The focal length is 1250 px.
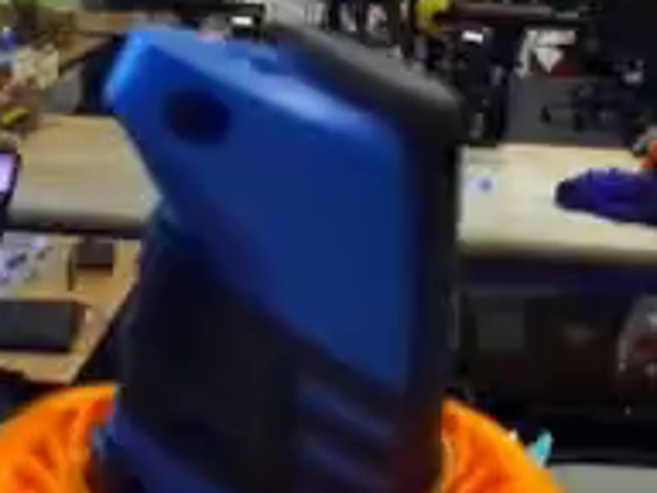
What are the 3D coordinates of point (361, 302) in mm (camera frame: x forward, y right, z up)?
(156, 4, -7)

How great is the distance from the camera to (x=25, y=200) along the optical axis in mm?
2143

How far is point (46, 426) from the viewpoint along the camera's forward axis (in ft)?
0.562

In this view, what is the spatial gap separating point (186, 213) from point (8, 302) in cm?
151.2

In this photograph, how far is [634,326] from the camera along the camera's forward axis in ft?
9.686

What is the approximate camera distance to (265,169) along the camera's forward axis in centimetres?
15.4

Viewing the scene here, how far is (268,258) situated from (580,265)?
6.661 ft

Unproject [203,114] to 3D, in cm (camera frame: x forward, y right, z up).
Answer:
(15.4, -1.5, 1.6)

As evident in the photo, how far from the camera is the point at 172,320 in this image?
162mm

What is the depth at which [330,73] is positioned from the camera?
157 millimetres

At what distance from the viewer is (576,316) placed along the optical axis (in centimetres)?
285.6

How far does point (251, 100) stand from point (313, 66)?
0.41 inches

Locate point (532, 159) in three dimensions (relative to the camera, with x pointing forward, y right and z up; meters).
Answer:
(2.854, 0.452, 0.191)

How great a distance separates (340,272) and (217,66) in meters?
0.029

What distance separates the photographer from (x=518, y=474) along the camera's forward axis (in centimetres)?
16.6

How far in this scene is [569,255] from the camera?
2.136m
